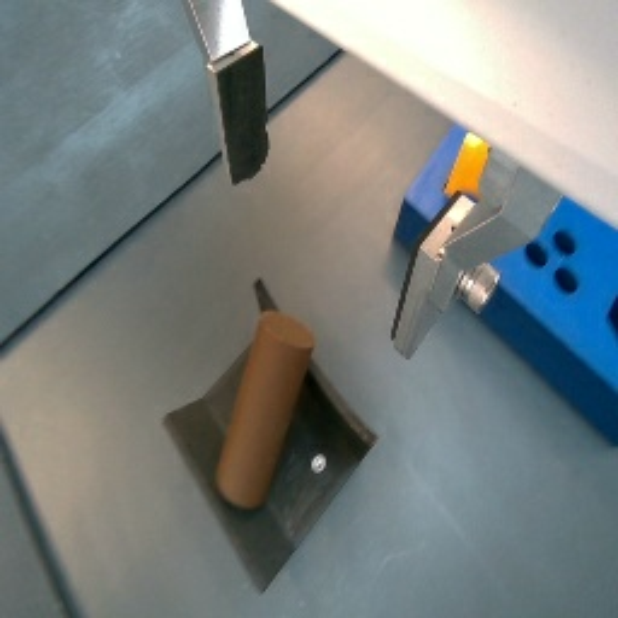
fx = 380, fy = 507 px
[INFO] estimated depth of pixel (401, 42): 83 mm
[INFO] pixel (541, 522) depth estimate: 293 mm
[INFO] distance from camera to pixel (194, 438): 291 mm
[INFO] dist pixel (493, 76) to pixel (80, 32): 382 mm
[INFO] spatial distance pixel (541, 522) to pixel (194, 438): 276 mm
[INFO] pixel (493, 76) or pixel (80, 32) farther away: pixel (80, 32)
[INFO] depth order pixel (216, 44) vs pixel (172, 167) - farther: pixel (172, 167)
